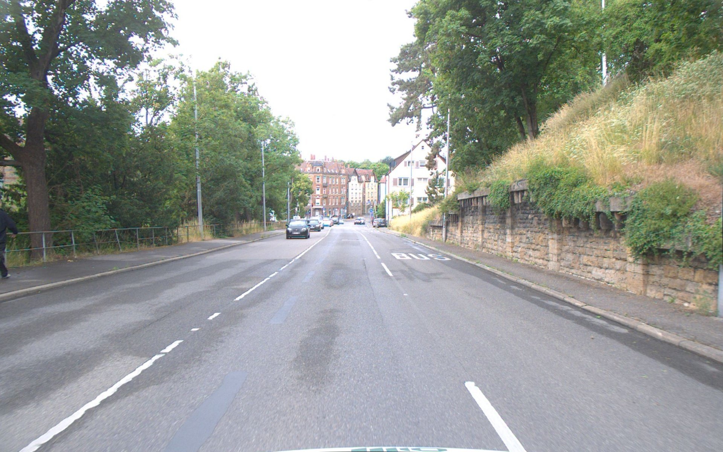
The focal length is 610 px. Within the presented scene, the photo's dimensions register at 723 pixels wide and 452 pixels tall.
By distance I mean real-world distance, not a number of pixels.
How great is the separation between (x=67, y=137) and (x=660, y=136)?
64.2 feet

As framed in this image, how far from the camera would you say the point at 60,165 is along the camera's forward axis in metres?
25.2

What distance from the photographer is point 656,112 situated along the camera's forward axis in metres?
16.3

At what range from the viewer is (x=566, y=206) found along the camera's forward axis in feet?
51.7

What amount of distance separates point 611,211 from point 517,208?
9011mm

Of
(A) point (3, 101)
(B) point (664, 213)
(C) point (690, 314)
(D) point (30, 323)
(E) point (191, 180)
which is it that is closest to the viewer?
(D) point (30, 323)

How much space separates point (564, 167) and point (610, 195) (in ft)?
11.7

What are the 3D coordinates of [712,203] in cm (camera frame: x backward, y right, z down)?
(-1058, 600, -30)

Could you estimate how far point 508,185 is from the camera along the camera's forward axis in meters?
22.1

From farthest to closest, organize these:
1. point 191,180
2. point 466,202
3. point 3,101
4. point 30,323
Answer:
point 191,180 → point 466,202 → point 3,101 → point 30,323

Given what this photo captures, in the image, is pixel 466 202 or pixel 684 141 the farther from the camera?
pixel 466 202

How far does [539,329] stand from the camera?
8.85 m

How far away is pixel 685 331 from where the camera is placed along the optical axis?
27.5 feet

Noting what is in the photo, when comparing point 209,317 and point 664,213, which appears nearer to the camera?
point 209,317

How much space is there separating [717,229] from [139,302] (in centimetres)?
966

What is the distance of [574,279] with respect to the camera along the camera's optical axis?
1477 centimetres

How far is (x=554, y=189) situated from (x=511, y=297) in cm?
535

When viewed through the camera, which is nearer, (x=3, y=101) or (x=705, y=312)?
(x=705, y=312)

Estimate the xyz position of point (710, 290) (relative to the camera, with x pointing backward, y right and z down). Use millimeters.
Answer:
(-9463, 5343, 1019)

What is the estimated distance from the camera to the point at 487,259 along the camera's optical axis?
21966 millimetres

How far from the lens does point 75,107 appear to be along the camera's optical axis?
20928 millimetres

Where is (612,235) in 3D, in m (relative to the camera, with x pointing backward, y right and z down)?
(-13.80, 5.57, 0.29)

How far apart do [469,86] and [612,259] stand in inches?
720
